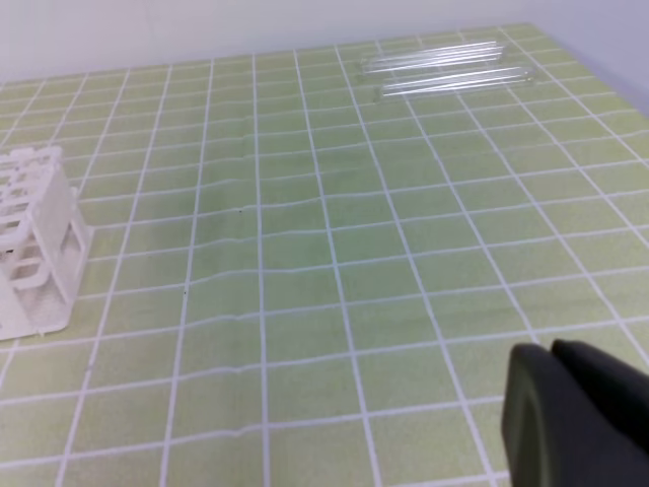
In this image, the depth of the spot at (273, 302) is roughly 14.4 in.
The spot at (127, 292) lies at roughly 15.1 in from the camera.
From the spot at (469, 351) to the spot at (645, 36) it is 22.9 in.
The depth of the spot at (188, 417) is 11.9 in.
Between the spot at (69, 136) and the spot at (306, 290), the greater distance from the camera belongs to the spot at (69, 136).
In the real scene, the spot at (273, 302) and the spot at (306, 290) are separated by 0.9 in, point to point.
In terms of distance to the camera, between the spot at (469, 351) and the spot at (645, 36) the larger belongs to the spot at (645, 36).
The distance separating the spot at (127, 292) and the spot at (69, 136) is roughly 10.3 in.
